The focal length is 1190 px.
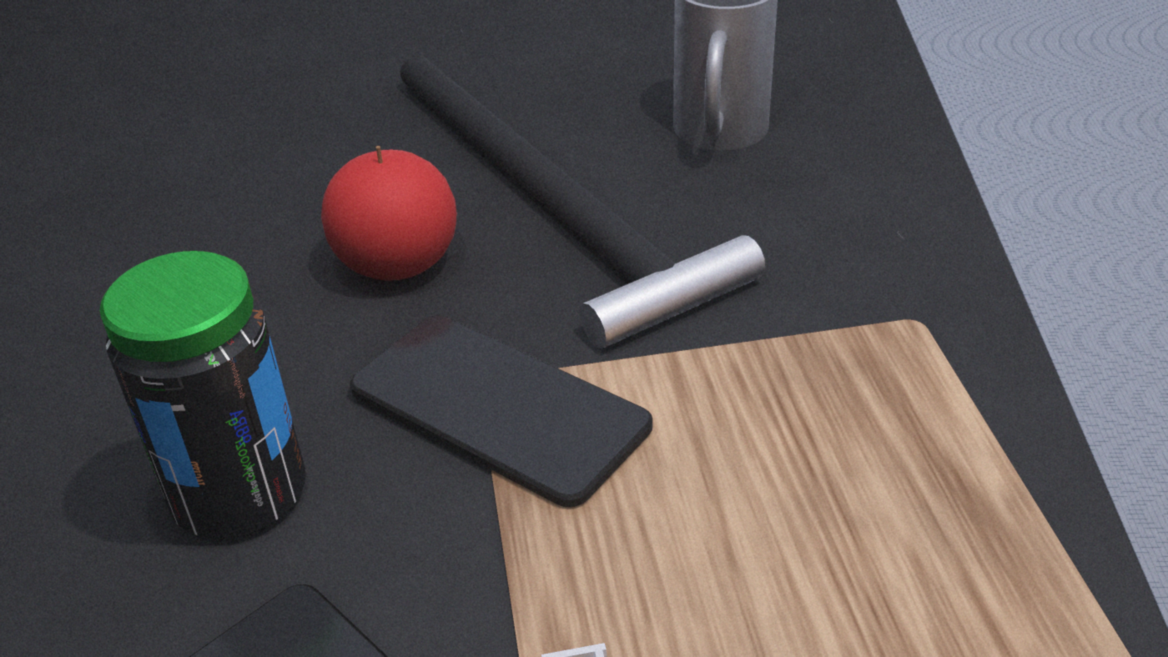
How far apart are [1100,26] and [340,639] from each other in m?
2.798

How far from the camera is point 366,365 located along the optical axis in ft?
2.095

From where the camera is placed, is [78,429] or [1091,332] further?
[1091,332]

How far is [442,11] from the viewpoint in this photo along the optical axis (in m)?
1.001

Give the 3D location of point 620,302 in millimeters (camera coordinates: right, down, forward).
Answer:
(20, -14, 647)

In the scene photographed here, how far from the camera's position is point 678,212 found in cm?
75.8

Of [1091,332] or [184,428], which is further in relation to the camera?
[1091,332]

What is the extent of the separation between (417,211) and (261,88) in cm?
30.5

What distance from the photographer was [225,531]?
1.810ft

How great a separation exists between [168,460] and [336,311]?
0.606 feet

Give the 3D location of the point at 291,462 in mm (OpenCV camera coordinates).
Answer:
(-137, 63, 560)

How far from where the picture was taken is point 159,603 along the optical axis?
534 millimetres

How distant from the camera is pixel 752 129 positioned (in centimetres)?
80.9

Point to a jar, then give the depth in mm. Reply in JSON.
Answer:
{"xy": [204, 392], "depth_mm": 500}

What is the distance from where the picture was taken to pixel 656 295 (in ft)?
2.147

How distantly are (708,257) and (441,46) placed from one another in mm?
380

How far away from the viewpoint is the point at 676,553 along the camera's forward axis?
0.542 m

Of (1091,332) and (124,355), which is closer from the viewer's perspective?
(124,355)
